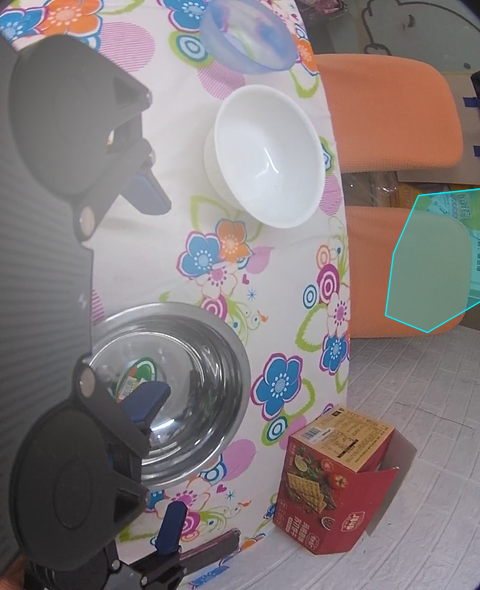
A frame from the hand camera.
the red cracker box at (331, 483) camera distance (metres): 0.276
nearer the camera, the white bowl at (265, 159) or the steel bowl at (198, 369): steel bowl
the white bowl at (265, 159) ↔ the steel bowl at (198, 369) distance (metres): 0.190
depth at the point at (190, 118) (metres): 0.176
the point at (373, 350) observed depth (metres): 0.888
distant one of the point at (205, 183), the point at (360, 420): point at (360, 420)
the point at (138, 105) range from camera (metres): 0.074
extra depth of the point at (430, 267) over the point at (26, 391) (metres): 0.549
